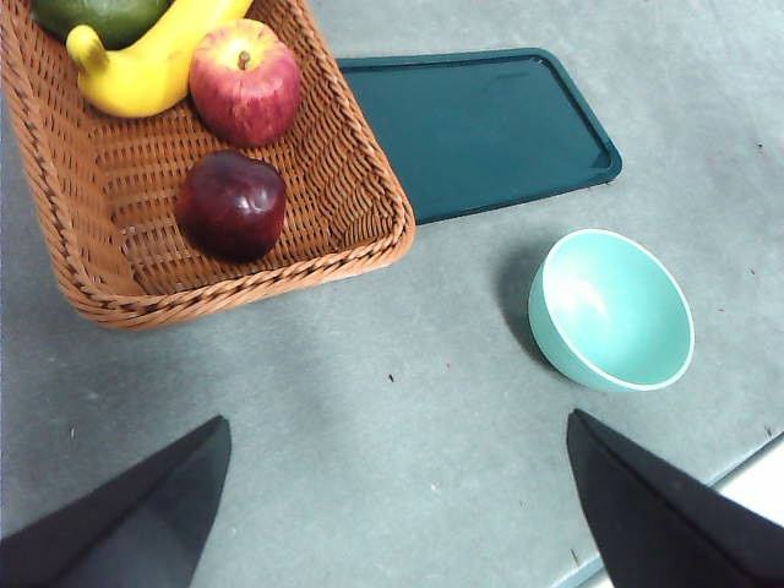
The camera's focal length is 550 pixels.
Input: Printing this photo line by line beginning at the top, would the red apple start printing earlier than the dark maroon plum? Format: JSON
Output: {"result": "yes"}
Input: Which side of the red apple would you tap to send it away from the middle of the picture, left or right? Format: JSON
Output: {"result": "right"}
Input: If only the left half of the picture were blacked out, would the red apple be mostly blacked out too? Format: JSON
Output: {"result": "yes"}
